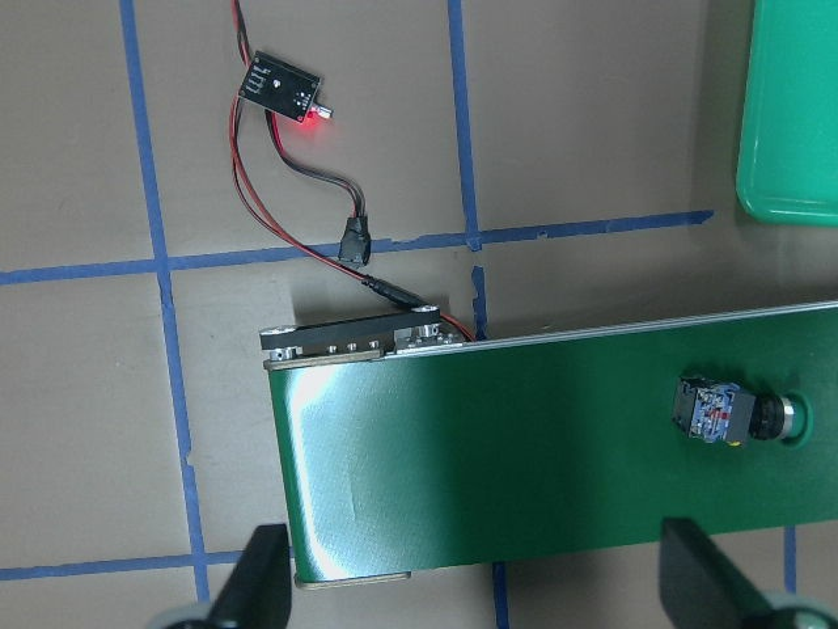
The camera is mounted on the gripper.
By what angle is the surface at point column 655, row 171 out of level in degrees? 0°
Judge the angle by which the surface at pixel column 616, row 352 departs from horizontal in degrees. 1°
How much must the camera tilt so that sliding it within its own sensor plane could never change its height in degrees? 6°
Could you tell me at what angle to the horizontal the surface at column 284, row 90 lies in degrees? 6°
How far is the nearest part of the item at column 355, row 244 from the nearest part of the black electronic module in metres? 0.075 metres
